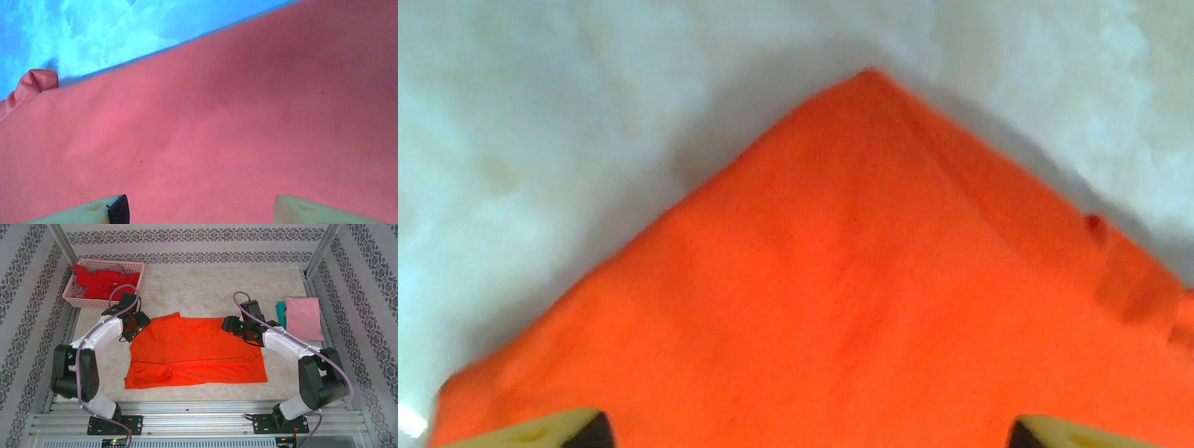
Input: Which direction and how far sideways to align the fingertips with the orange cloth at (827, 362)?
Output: 0.6 cm to the right
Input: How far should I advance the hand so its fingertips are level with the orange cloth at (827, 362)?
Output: 6.6 cm
